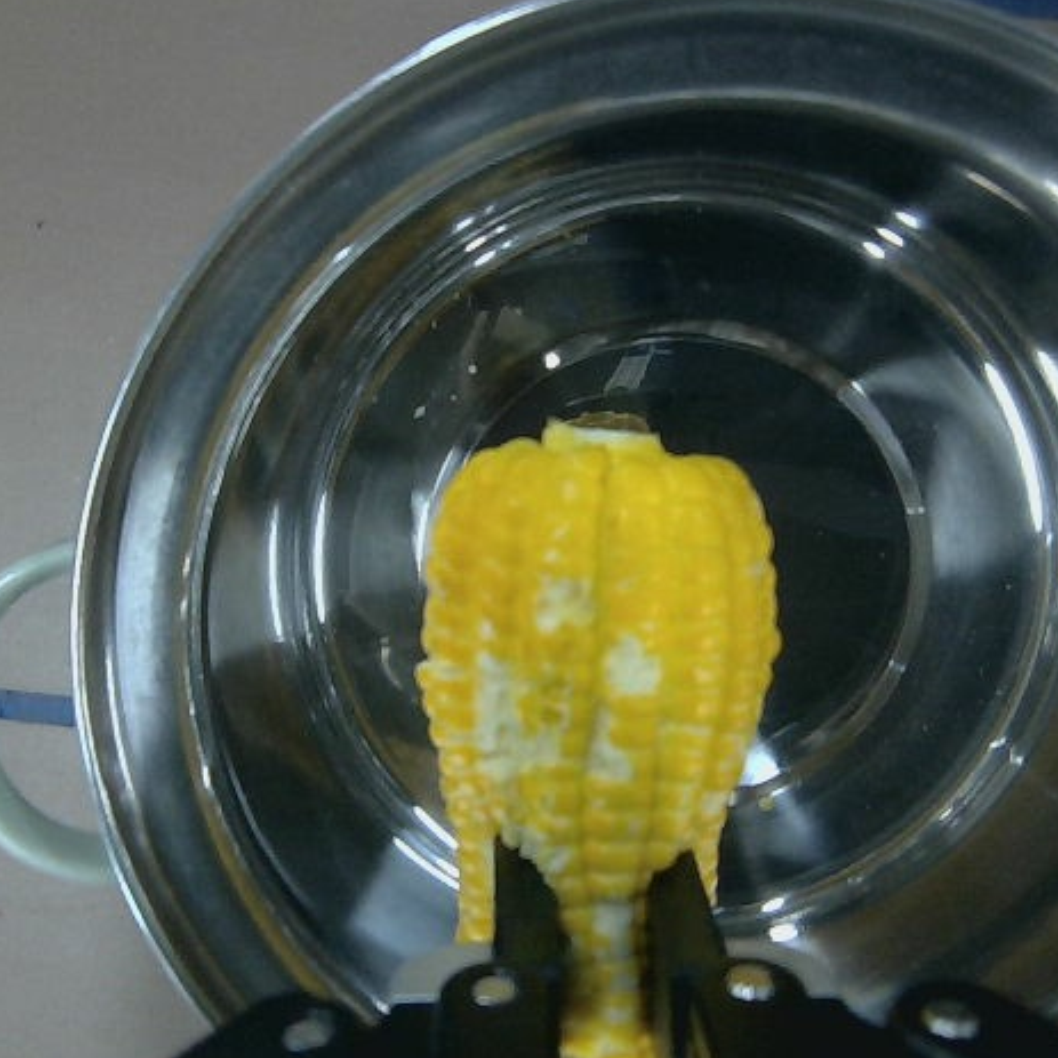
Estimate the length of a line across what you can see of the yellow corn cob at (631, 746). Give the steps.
Physical size ≈ 4.1 cm
Endpoints: (433, 734), (741, 754)
Apparent size = √((741 − 433)² + (754 − 734)²) = 309 px
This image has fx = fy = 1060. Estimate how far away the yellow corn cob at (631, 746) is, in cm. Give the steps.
Distance from the camera = focal length × physical size / apparent size = 1060 × 4.1 / 309 = 14.1 cm
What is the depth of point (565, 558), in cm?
13.3
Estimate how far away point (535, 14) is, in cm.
18.0
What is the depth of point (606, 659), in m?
0.133
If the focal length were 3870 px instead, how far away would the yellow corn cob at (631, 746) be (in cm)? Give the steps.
Distance from the camera = focal length × physical size / apparent size = 3870 × 4.1 / 309 = 51.3 cm
